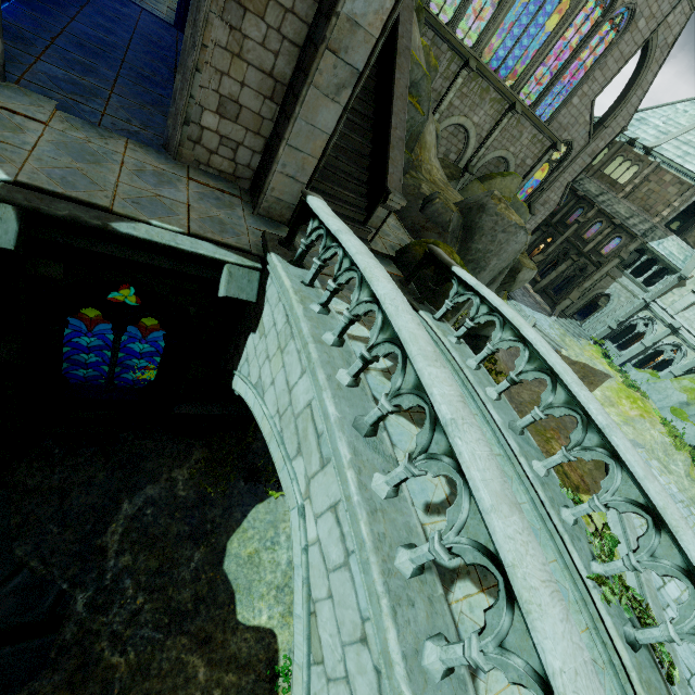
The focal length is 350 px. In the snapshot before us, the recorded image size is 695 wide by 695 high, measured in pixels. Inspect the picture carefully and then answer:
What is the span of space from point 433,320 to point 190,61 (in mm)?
6459

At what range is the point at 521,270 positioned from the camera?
14.5 m

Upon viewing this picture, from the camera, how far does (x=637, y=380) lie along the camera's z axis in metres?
31.4

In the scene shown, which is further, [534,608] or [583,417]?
[583,417]

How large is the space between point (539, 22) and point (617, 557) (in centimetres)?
3859

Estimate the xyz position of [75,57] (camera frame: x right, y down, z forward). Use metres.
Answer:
(-6.02, -6.43, 7.69)

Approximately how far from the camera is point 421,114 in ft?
41.9

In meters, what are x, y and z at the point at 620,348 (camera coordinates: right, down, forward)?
(29.82, 0.06, 37.94)

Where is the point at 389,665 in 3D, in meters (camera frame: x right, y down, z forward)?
(0.32, 2.41, 2.64)

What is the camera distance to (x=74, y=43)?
8.07 metres

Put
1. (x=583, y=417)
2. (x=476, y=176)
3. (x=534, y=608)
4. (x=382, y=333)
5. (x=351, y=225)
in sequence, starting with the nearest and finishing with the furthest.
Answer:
(x=534, y=608), (x=382, y=333), (x=583, y=417), (x=351, y=225), (x=476, y=176)

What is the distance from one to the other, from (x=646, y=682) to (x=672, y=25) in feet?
117

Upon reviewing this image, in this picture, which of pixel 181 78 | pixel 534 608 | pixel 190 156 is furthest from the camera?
pixel 190 156

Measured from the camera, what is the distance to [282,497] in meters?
10.1

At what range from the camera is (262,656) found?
24.8ft

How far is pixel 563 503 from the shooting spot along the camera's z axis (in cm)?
499

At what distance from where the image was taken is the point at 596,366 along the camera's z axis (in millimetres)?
29172

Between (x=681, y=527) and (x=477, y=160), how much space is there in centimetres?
2757

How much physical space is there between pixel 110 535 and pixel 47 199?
6804 mm

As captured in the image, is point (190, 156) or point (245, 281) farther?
point (190, 156)

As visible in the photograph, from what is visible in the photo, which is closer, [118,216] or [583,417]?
[583,417]

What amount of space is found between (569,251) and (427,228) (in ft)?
102

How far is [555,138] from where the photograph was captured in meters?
26.1
